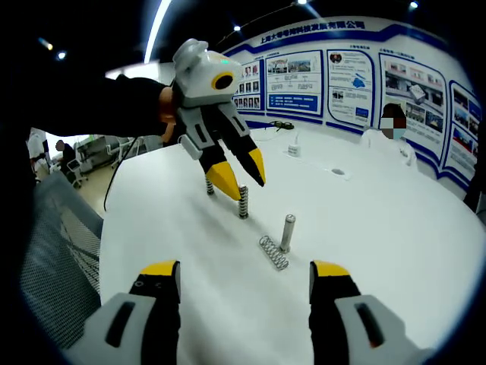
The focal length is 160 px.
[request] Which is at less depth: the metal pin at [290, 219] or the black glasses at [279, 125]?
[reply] the metal pin
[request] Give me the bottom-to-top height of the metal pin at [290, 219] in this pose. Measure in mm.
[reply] 58 mm
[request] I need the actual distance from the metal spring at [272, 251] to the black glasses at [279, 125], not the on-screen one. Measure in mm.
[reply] 1006 mm
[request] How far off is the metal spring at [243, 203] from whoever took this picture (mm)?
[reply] 251 mm
